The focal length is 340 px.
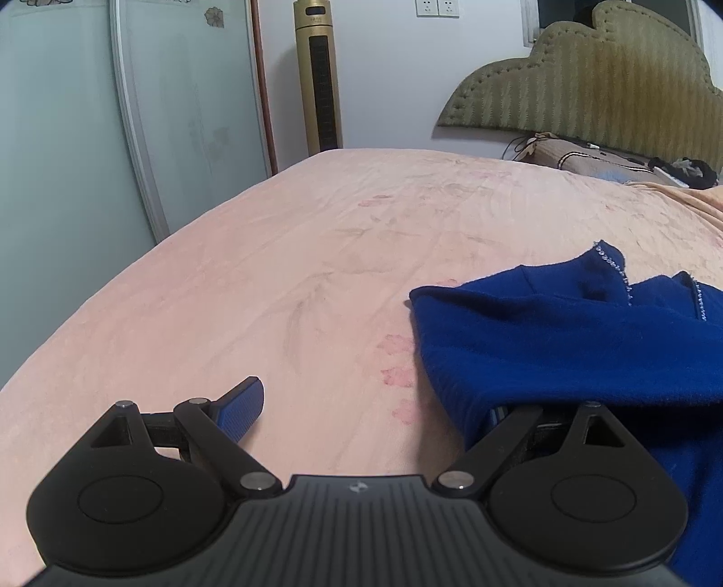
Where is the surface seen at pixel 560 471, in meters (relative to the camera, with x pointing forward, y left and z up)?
(0.056, -0.043, -0.036)

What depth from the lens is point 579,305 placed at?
0.564 feet

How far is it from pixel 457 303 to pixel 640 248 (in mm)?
315

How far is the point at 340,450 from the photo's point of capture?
157 mm

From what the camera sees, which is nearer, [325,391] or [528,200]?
[325,391]

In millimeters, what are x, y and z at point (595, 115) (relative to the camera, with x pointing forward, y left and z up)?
(1049, -1042, 819)

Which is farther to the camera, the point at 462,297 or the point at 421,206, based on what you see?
the point at 421,206

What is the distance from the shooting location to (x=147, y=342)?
228mm

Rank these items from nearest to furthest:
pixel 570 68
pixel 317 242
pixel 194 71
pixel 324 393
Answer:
1. pixel 324 393
2. pixel 317 242
3. pixel 194 71
4. pixel 570 68

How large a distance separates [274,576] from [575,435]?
0.08 m

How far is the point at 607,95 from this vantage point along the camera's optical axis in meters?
0.97

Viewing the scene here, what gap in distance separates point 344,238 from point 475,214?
16.7 centimetres

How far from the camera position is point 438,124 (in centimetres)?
126.7

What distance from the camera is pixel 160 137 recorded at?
0.75 meters

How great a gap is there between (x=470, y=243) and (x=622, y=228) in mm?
262

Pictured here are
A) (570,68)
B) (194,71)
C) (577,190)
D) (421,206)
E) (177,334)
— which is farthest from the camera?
(570,68)

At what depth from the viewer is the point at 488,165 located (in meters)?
0.58

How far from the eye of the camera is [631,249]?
12.18 inches

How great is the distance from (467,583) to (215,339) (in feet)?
0.75

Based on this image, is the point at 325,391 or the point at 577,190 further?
the point at 577,190

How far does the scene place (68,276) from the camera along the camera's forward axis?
565 mm

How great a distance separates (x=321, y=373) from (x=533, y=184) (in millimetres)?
498

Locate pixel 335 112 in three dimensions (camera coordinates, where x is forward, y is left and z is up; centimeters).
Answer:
(110.6, 8.2, 69.4)
